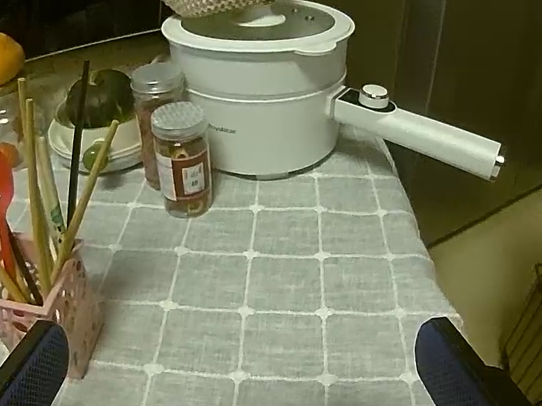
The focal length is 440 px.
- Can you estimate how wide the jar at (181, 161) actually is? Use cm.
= 5.7
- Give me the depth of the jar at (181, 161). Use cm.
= 44.1
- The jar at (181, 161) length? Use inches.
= 5.1
